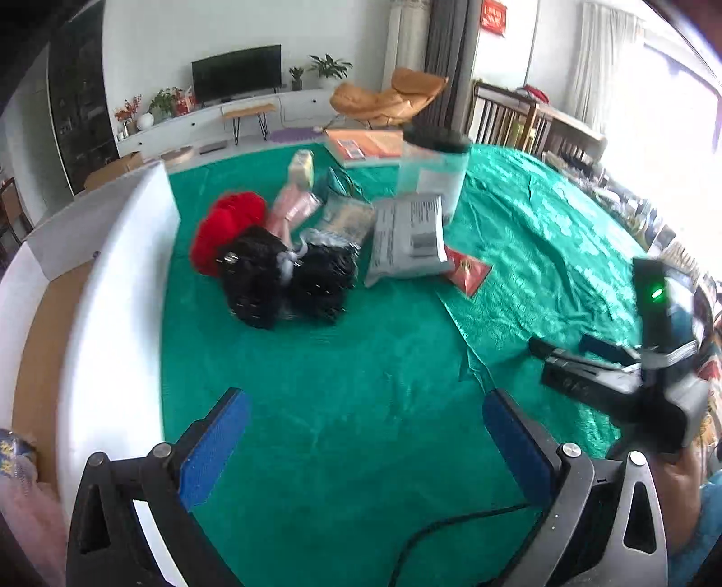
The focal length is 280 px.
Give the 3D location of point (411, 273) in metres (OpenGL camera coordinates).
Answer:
(0.042, 0.033, -0.250)

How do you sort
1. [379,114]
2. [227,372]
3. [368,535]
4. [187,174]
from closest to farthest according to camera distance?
[368,535] → [227,372] → [187,174] → [379,114]

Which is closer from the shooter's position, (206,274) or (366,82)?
(206,274)

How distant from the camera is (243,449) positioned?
0.537 feet

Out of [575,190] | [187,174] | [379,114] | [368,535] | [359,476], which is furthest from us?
[379,114]

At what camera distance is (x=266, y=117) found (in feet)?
6.51

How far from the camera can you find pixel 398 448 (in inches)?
6.75

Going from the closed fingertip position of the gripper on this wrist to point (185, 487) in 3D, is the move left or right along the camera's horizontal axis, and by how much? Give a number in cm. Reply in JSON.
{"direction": "left", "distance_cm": 4.9}

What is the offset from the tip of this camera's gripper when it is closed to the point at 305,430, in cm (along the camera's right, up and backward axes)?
(-4.1, -4.9, -4.8)

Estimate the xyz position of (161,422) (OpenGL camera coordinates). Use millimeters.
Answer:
(-154, -85, -156)

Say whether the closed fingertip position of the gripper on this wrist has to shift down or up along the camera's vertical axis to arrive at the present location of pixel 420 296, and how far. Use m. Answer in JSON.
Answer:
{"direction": "up", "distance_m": 0.047}

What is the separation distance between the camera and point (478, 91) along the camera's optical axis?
1.71 metres

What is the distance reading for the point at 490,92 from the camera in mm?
1631

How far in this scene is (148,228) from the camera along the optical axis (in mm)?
198

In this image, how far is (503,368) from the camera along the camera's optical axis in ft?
0.69

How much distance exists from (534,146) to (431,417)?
2.52 metres

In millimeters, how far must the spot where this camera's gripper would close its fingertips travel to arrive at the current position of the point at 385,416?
72

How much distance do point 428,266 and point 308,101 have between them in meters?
2.68

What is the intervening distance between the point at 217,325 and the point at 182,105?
2.80m

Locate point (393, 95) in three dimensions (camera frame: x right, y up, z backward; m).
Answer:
(0.194, 1.438, -1.452)

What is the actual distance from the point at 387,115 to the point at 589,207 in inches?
60.16

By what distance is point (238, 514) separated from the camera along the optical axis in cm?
12.9

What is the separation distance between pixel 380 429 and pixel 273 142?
2.37 meters

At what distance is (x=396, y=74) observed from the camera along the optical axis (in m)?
1.78

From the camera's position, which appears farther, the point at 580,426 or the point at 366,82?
the point at 366,82

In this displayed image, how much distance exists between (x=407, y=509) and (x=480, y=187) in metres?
0.49
